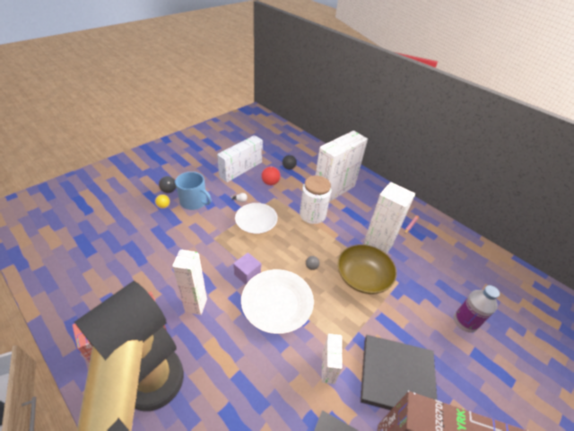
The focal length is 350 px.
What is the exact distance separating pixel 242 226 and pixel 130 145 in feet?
6.284

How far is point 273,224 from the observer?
103.9 centimetres

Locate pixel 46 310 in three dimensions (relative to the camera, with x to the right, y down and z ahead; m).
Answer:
(-0.576, 0.226, 0.829)

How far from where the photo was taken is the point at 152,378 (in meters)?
0.653

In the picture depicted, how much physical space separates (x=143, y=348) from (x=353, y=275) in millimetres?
570

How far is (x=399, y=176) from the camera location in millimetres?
1226

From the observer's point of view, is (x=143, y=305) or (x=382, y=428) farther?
(x=382, y=428)

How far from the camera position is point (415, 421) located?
532mm

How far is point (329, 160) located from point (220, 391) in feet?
2.210

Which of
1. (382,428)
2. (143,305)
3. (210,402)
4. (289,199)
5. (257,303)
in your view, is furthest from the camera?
(289,199)

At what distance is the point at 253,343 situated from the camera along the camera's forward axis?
2.644 feet

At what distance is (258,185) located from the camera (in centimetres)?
120.4

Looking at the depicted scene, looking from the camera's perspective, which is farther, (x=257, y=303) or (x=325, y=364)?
(x=257, y=303)

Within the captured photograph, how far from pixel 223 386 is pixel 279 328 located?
17.3 cm

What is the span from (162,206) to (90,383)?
645 millimetres

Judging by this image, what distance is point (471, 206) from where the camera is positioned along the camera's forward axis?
108.2 centimetres

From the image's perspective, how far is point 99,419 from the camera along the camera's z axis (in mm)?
473

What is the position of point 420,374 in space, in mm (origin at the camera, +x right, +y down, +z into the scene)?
(290, 347, 756)

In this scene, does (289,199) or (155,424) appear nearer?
(155,424)

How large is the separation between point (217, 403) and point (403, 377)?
0.397 meters

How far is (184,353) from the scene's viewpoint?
779 millimetres

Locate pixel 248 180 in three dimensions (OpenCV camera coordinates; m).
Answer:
(-0.134, -0.125, 1.221)

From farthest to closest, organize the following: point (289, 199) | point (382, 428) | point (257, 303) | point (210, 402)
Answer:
point (289, 199), point (257, 303), point (210, 402), point (382, 428)
